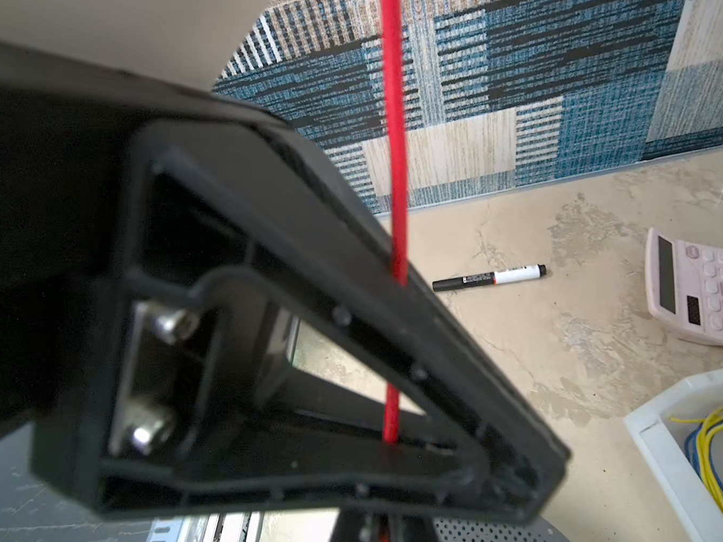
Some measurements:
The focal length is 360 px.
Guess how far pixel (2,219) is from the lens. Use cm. Approximately 4.0 cm
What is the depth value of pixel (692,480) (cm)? Approximately 26.0 cm
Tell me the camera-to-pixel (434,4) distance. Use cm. Approximately 46.1 cm
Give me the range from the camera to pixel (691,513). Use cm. Approximately 25.5 cm
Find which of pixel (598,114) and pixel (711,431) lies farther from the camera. Pixel (598,114)
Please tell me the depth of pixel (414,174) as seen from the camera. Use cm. Approximately 64.6 cm
